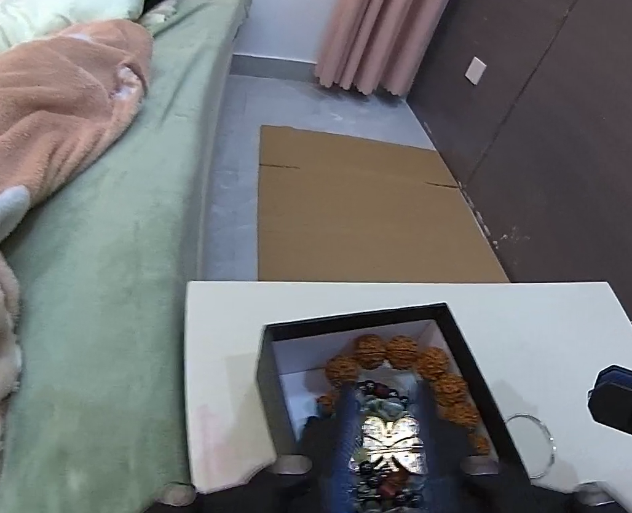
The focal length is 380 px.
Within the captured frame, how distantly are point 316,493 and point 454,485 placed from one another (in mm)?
31

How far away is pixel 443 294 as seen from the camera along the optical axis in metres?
0.286

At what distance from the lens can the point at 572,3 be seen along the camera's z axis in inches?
27.21

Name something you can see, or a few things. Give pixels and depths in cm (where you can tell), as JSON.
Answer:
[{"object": "black jewelry box", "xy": [460, 354], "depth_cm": 18.7}, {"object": "thin silver bangle", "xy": [534, 443]}, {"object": "white table", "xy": [565, 323], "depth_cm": 29.2}, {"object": "green bed", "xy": [104, 268], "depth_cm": 24.0}]

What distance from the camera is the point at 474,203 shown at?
1154 mm

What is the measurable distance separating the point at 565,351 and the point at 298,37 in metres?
1.575

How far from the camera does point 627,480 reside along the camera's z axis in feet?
0.615

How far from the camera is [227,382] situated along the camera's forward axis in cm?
20.5

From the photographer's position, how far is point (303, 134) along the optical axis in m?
1.258

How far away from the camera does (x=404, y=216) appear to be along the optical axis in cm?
106.2

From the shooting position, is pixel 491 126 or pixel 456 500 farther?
pixel 491 126

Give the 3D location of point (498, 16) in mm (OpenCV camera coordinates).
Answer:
(574, -852, 1000)

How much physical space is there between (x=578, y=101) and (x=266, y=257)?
2.835ft

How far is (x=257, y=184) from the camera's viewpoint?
103.6cm

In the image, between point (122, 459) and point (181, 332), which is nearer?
point (122, 459)

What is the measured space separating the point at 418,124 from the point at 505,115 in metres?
0.553

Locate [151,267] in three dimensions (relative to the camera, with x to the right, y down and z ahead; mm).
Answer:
(-118, 5, 253)

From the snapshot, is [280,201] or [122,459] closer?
[122,459]
